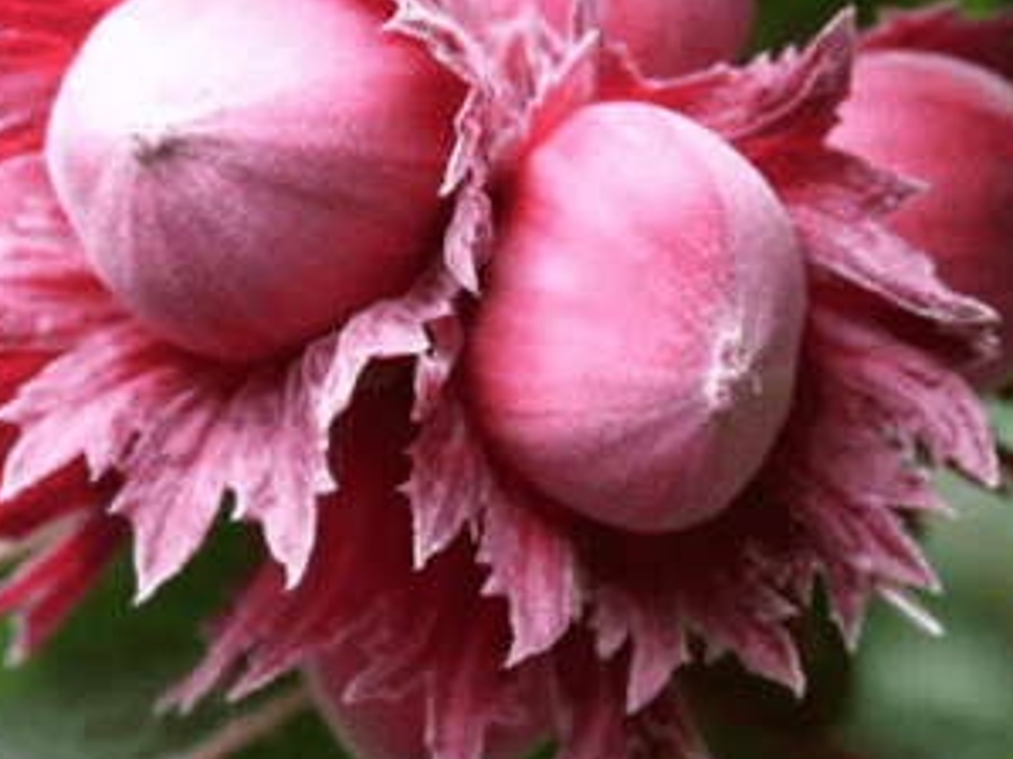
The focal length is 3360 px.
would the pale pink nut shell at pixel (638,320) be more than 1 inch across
no
